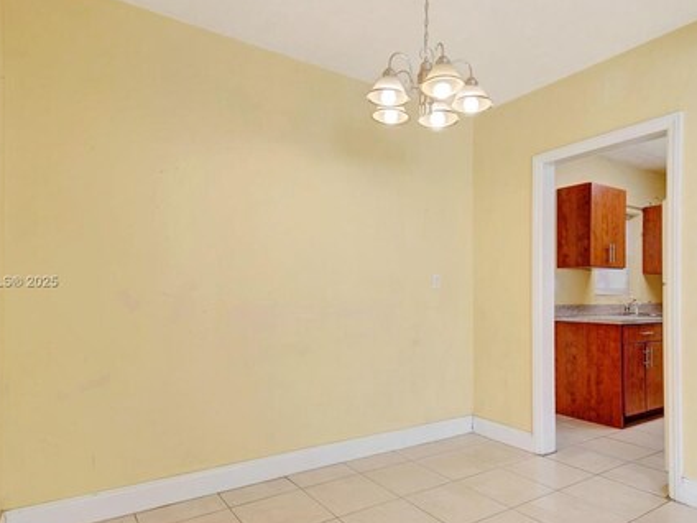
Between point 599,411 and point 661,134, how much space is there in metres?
2.52

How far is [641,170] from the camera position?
217 inches

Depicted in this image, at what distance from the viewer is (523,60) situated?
10.1ft

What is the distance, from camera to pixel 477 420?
12.5 feet

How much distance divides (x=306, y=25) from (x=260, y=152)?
0.77 meters

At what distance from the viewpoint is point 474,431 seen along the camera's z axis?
150 inches

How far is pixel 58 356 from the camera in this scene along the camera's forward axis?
237cm

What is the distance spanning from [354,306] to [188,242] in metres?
1.20

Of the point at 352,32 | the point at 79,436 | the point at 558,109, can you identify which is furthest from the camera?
the point at 558,109

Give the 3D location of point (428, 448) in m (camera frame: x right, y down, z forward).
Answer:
(0.61, 1.42, 3.47)

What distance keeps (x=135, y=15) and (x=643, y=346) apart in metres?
4.59

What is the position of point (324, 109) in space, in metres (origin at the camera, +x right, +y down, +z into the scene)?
(-0.15, -1.03, 3.26)

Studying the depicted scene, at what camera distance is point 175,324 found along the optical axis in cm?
267

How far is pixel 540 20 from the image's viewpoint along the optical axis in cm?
264

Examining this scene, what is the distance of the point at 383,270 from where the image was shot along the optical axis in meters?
3.47

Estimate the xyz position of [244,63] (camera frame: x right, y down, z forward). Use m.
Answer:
(-0.63, -1.21, 2.98)

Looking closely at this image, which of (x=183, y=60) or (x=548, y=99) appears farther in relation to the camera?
(x=548, y=99)

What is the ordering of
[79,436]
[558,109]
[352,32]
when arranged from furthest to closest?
[558,109], [352,32], [79,436]

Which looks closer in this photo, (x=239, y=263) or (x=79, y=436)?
(x=79, y=436)

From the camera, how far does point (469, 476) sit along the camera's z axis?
2.91m

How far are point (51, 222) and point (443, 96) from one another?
1961mm

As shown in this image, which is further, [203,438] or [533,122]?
[533,122]

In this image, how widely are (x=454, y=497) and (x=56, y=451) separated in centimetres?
211
